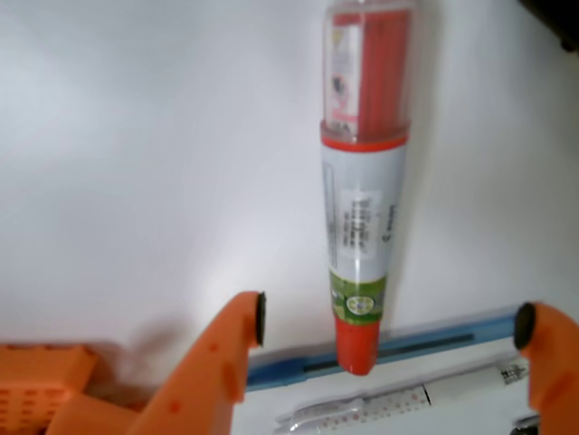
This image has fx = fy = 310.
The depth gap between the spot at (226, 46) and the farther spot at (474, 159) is 20mm.
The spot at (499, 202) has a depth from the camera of 106mm.
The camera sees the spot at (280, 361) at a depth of 146mm.
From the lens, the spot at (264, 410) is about 169mm away.
